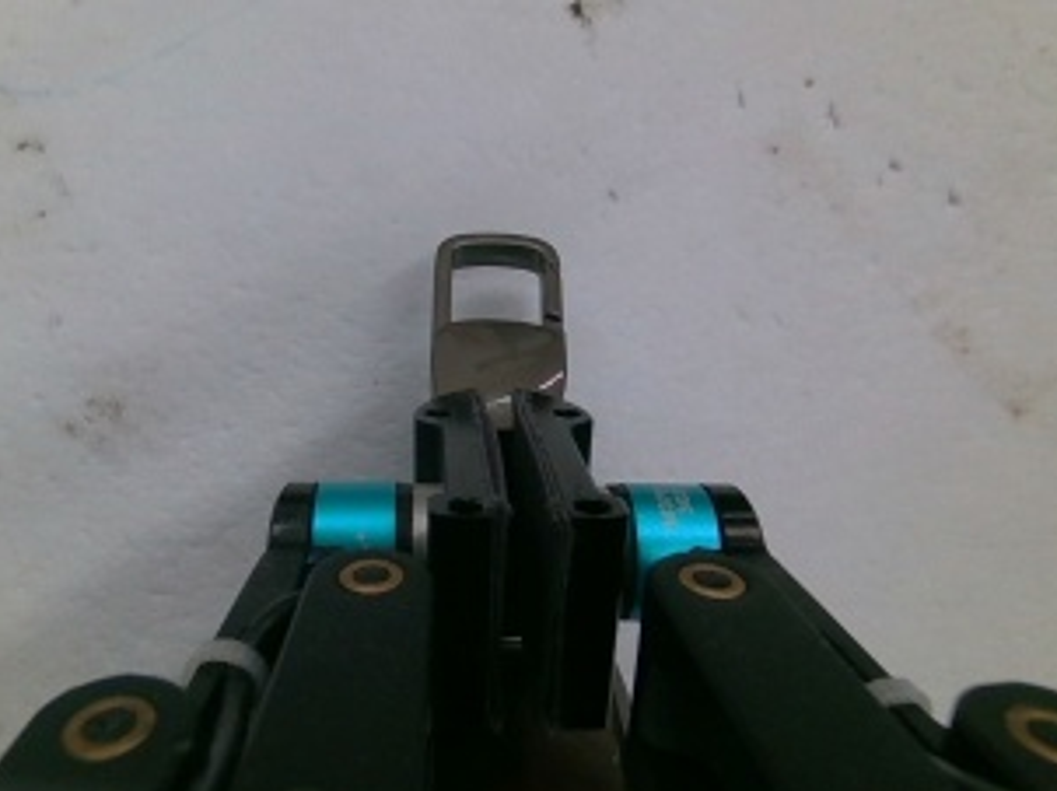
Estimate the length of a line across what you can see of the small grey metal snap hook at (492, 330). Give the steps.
True size ≈ 2.0 cm
Edges: (435, 330), (561, 330)
Size in pixels = 561 - 435 = 126 px
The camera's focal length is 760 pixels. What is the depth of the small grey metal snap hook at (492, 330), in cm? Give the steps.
Distance from the camera = focal length · true size / size in pixels = 760 · 2.0 / 126 = 12.1 cm
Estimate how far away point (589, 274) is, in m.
0.150
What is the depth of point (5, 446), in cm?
13.1
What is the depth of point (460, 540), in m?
0.079
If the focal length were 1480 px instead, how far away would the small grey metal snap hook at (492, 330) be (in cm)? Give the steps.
Distance from the camera = focal length · true size / size in pixels = 1480 · 2.0 / 126 = 23.5 cm
